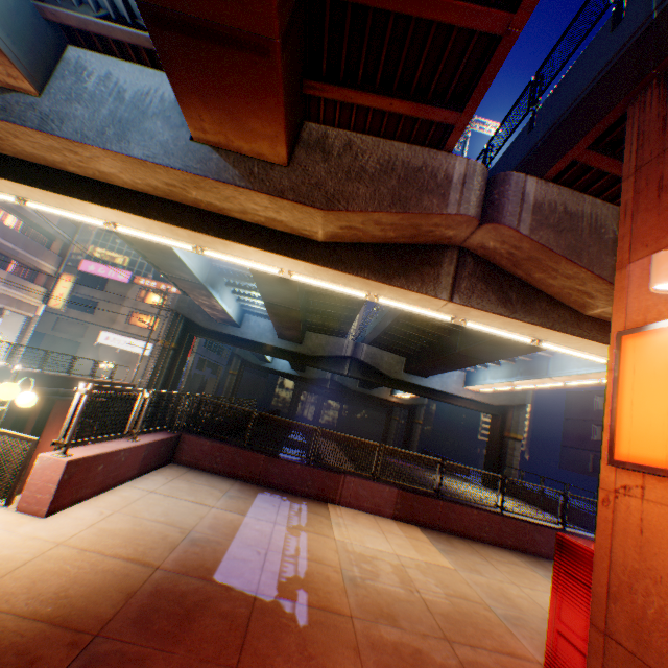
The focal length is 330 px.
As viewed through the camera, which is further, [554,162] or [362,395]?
[362,395]

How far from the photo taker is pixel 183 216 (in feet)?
27.3

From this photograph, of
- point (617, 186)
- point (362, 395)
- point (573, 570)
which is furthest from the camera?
point (362, 395)

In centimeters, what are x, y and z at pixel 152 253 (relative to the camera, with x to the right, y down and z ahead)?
(-834, -373, 1539)

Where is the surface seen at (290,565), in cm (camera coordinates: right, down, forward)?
(-79, 424, 612)

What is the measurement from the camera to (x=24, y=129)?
701cm

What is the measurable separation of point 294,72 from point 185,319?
2622 cm

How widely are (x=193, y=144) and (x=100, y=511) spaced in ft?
24.8

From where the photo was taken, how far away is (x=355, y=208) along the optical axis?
714 cm

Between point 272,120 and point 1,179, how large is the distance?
7264 mm

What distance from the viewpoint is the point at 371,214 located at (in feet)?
23.7

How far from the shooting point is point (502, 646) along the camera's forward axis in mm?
5305

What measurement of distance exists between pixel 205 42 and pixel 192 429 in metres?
10.5

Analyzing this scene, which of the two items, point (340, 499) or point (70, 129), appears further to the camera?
point (340, 499)

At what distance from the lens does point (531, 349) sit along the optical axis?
14859 millimetres

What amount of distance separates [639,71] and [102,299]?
156 ft

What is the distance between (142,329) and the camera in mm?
39750

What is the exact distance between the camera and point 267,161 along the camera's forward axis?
23.9 feet

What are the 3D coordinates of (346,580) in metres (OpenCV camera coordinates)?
(0.22, 4.50, 6.09)

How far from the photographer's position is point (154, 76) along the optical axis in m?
7.41

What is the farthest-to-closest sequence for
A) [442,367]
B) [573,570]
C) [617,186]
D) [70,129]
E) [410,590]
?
[442,367], [617,186], [70,129], [410,590], [573,570]

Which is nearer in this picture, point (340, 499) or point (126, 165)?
point (126, 165)

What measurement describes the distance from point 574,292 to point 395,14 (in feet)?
22.7
